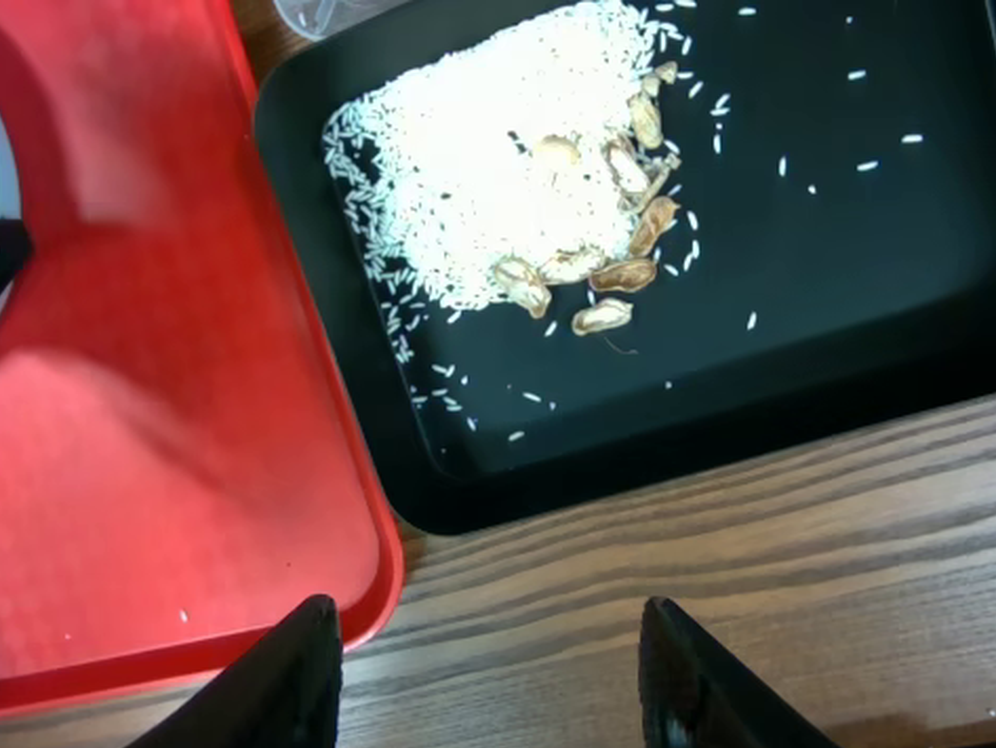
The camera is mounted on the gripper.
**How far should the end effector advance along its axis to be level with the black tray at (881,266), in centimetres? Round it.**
18 cm

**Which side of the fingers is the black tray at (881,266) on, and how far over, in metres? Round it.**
Right 0.15 m

